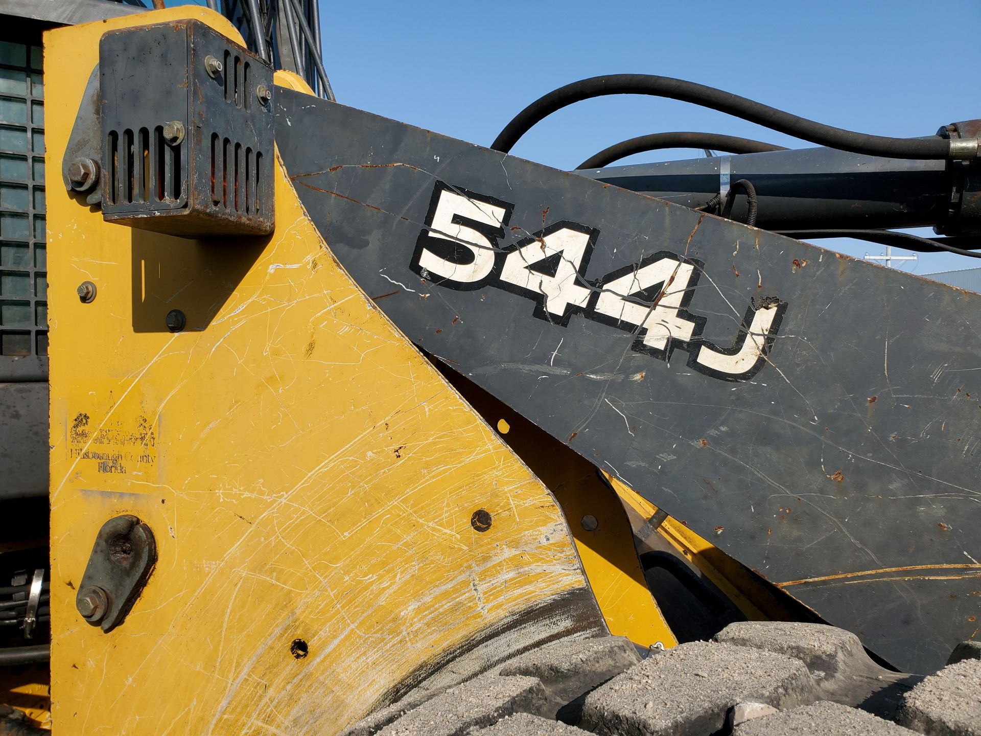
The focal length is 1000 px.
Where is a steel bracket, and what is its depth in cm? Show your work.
Location: (86, 143)
Endpoints: (86, 202), (96, 64)
Apparent size = sqrt((96 - 86)**2 + (202 - 64)**2) = 138 px
Actual size ~ 21.8 cm
Distance = focal length * actual size / apparent size = 1000 * 21.8 / 138 = 158.0 cm
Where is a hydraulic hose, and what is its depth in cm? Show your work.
Location: (734, 110)
Endpoints: (522, 110), (977, 149)
Apparent size = sqrt((977 - 522)**2 + (149 - 110)**2) = 457 px
Actual size ~ 80.8 cm
Distance = focal length * actual size / apparent size = 1000 * 80.8 / 457 = 176.8 cm
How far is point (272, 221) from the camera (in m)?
1.548
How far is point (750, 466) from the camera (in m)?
1.542
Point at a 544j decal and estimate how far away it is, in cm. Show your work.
Location: (569, 288)
Endpoints: (422, 229), (769, 349)
Apparent size = sqrt((769 - 422)**2 + (349 - 229)**2) = 367 px
Actual size ~ 57.8 cm
Distance = focal length * actual size / apparent size = 1000 * 57.8 / 367 = 157.5 cm
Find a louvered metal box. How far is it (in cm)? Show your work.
Location: (207, 136)
Endpoints: (154, 24), (215, 234)
Apparent size = sqrt((215 - 154)**2 + (234 - 24)**2) = 219 px
Actual size ~ 31.4 cm
Distance = focal length * actual size / apparent size = 1000 * 31.4 / 219 = 143.4 cm
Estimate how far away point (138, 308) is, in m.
1.593
